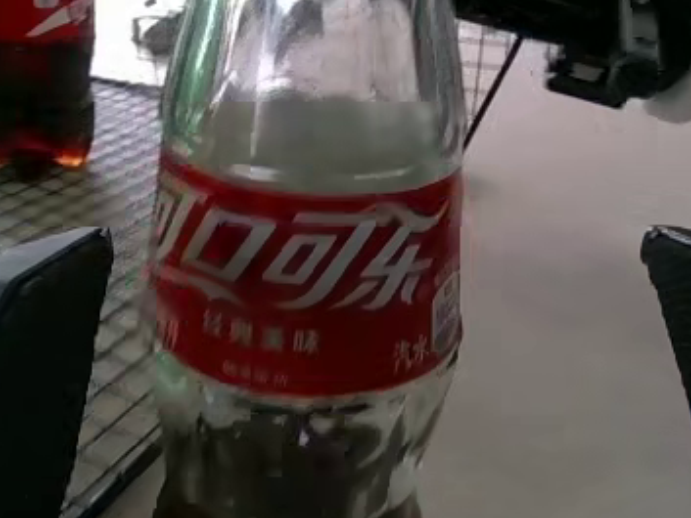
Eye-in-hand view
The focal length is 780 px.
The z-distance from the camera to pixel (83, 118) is 36.6 centimeters.
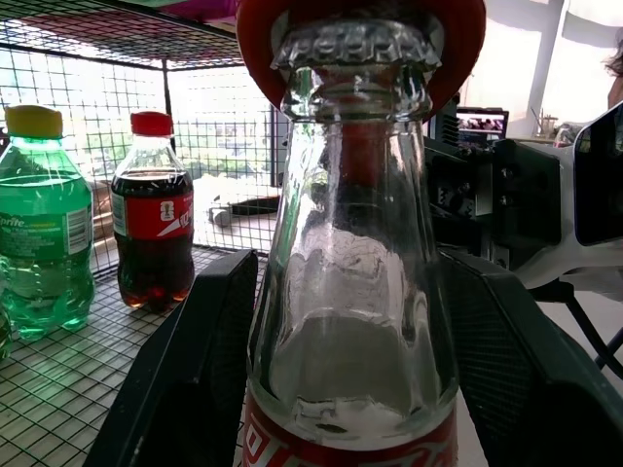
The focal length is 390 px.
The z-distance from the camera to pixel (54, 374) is 24.8 centimeters.
